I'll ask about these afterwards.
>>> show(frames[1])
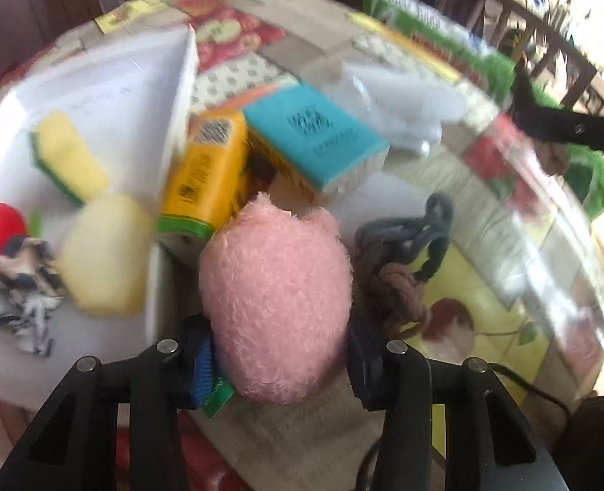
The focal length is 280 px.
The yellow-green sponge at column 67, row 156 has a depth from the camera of 107 millimeters.
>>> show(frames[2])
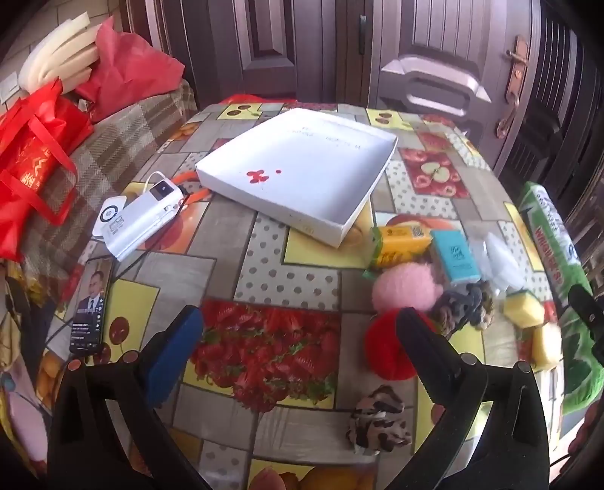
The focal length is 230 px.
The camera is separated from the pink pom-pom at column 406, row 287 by 208 millimeters.
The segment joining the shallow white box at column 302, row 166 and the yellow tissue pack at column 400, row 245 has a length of 228 millimeters.
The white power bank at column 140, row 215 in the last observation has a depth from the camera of 283 millimeters.
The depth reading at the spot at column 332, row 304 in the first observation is 89 millimeters.
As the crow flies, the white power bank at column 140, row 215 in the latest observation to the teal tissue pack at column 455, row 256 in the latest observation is 419 millimeters.
